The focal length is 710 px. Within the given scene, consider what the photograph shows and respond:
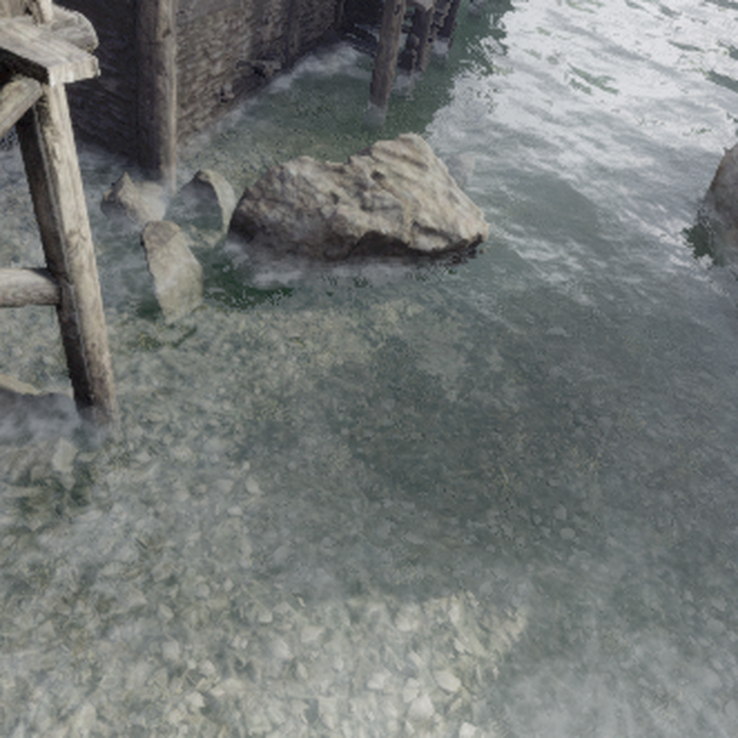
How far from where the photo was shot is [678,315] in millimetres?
12821

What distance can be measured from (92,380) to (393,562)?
12.7 ft

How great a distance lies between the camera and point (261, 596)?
7432 millimetres

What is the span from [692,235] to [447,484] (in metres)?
9.22

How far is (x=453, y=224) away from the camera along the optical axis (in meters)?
11.0

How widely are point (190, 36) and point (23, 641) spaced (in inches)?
360

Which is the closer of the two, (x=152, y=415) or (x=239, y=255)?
(x=152, y=415)

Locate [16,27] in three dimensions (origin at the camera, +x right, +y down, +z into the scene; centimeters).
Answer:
(-250, -243, 514)

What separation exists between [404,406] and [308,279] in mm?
2649

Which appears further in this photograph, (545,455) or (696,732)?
(545,455)

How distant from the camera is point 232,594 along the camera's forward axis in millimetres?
7377

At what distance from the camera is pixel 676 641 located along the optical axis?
797 centimetres

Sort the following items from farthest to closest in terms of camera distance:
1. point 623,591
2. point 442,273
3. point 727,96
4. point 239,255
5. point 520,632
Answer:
point 727,96
point 442,273
point 239,255
point 623,591
point 520,632

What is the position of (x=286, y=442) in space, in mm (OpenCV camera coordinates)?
(-1027, 929, 8956)

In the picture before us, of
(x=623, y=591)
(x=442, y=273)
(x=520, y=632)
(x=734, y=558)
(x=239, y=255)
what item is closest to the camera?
(x=520, y=632)

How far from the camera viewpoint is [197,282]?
10366 mm

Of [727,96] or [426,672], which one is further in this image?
[727,96]

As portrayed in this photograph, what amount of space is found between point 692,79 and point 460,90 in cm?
932

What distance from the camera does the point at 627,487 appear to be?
957 cm

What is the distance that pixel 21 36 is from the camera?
16.7ft

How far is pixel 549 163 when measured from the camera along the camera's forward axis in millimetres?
16226

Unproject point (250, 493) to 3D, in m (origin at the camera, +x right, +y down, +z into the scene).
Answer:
(-1.37, 1.46, 8.31)

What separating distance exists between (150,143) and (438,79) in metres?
9.39
